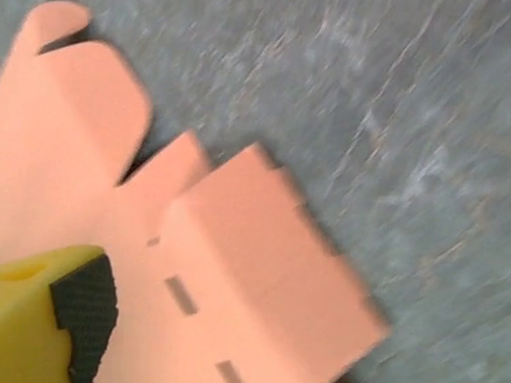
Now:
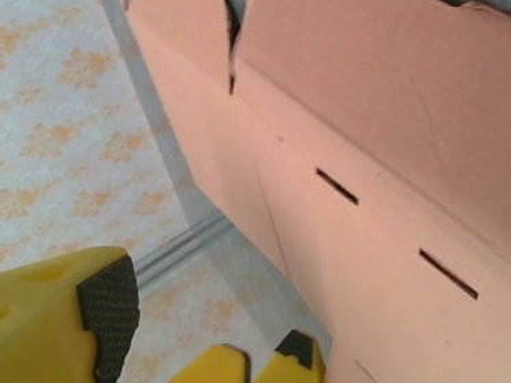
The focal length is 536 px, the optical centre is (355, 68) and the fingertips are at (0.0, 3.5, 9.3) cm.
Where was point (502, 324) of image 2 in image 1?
out of view
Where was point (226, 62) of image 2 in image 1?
[125, 159]
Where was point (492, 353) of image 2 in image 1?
out of view
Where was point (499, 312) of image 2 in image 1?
out of view
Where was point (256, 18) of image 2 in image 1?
[211, 186]
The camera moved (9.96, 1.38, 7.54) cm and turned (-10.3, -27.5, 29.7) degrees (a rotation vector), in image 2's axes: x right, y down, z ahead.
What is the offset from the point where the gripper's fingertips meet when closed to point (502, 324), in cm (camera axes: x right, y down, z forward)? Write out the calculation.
In image 1: out of view, so can't triangulate
Estimated depth ≈ 13.8 cm
Right of the camera = (x - centre x) × depth / focal length = (502 - 355) × 13.8 / 536 = 3.8 cm
Down from the camera = (y - centre y) × depth / focal length = (324 - 68) × 13.8 / 536 = 6.6 cm
Offset = (right, down, depth) - fingertips = (3.8, 6.6, 13.8) - (0.0, 3.5, 9.3) = (3.8, 3.1, 4.5) cm
If I closed now, would that point be between the fingertips? no
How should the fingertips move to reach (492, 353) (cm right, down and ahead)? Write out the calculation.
In image 1: out of view, so can't triangulate
Estimated depth ≈ 15.0 cm
Right of the camera = (x - centre x) × depth / focal length = (492 - 355) × 15.0 / 536 = 3.8 cm
Down from the camera = (y - centre y) × depth / focal length = (353 - 68) × 15.0 / 536 = 8.0 cm
Offset = (right, down, depth) - fingertips = (3.8, 8.0, 15.0) - (0.0, 3.5, 9.3) = (3.8, 4.5, 5.7) cm
If I closed now, would that point be between the fingertips? no
